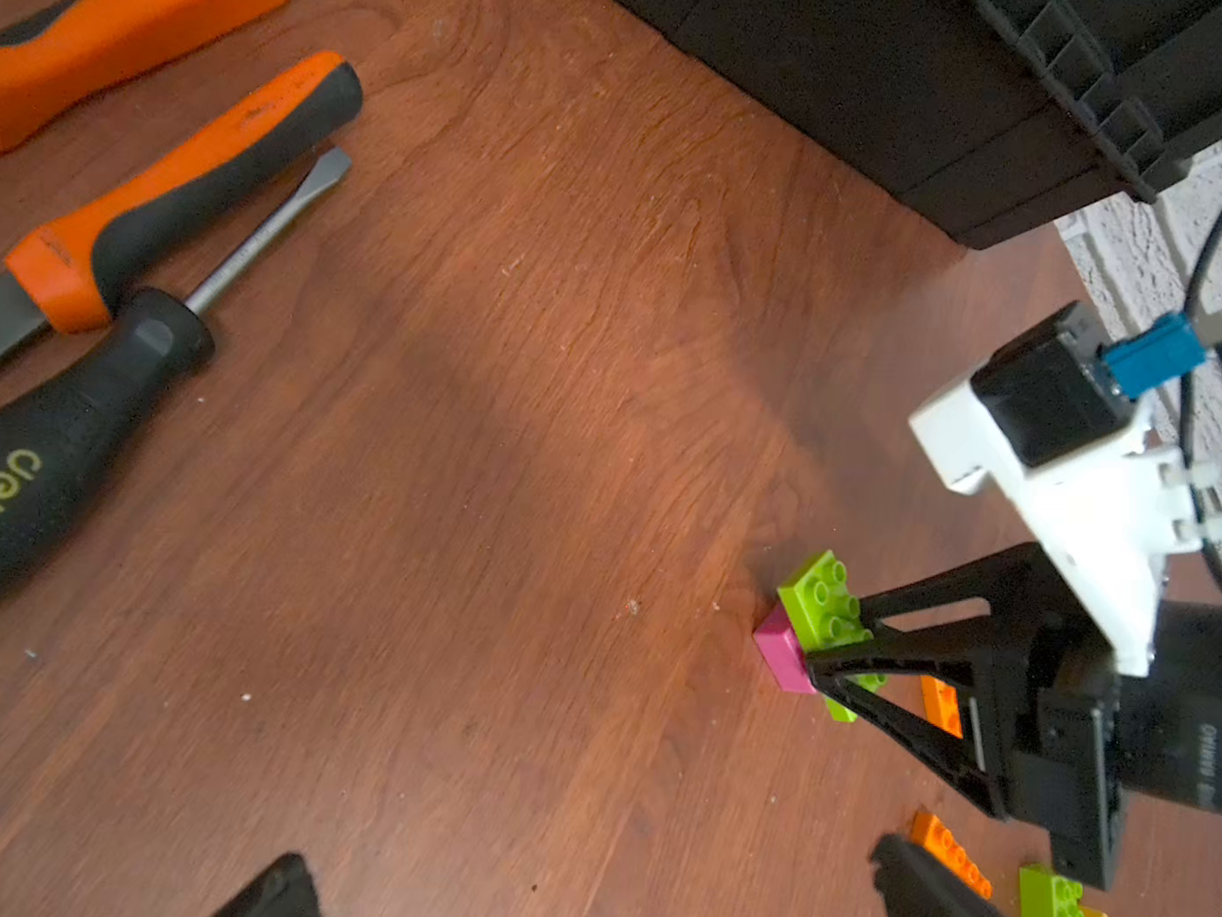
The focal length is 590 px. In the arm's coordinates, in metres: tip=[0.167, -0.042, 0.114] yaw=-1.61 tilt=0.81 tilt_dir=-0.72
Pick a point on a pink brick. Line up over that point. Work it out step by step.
Pink brick: pixel (778, 645)
Where the gripper would land: (415, 746)
Error right in the image ≈ 0.156 m
Error up in the image ≈ 0.024 m
Image right, in the arm's axes = (cos(yaw), sin(yaw)) = (cos(-1.61), sin(-1.61)) = (-0.039, -0.999)
Image up, in the arm's axes = (-sin(yaw), cos(yaw)) = (0.999, -0.039)
Move = error right × image right + error up × image up = 0.156 × (-0.039, -0.999) + 0.024 × (0.999, -0.039) = (0.018, -0.157) m
Target = tip + move = (0.167, -0.042) + (0.018, -0.157) = (0.185, -0.199) m
Distance to move = √(0.018² + (-0.157)²) = 0.158 m
Lined up before moving (within 0.02 m)? 0.158 ≥ 0.02, so no
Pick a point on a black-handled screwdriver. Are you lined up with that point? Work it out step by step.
Black-handled screwdriver: pixel (2, 492)
Where the gripper would land: (415, 746)
Error right in the image ≈ -0.095 m
Error up in the image ≈ 0.062 m
Image right, in the arm's axes = (cos(yaw), sin(yaw)) = (cos(-1.61), sin(-1.61)) = (-0.039, -0.999)
Image up, in the arm's axes = (-sin(yaw), cos(yaw)) = (0.999, -0.039)
Move = error right × image right + error up × image up = -0.095 × (-0.039, -0.999) + 0.062 × (0.999, -0.039) = (0.066, 0.092) m
Target = tip + move = (0.167, -0.042) + (0.066, 0.092) = (0.233, 0.050) m
Distance to move = √(0.066² + 0.092²) = 0.113 m
Lined up (within 0.02 m)? 0.113 ≥ 0.02, so no
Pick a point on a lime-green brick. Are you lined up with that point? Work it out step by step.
Lime-green brick: pixel (1047, 894)
Where the gripper would land: (415, 746)
Error right in the image ≈ 0.383 m
Error up in the image ≈ -0.124 m
Image right, in the arm's axes = (cos(yaw), sin(yaw)) = (cos(-1.61), sin(-1.61)) = (-0.039, -0.999)
Image up, in the arm's axes = (-sin(yaw), cos(yaw)) = (0.999, -0.039)
Move = error right × image right + error up × image up = 0.383 × (-0.039, -0.999) + (-0.124) × (0.999, -0.039) = (-0.139, -0.378) m
Target = tip + move = (0.167, -0.042) + (-0.139, -0.378) = (0.028, -0.420) m
Distance to move = √((-0.139)² + (-0.378)²) = 0.403 m
Lined up (within 0.02 m)? 0.403 ≥ 0.02, so no
